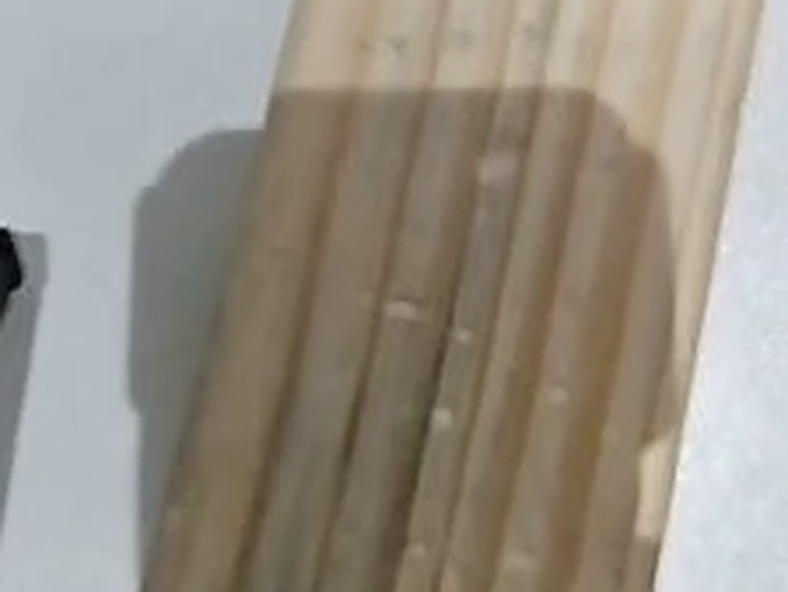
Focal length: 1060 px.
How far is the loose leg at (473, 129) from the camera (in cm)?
9.2
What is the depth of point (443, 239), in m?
0.088
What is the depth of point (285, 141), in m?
0.088
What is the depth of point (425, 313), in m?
0.086
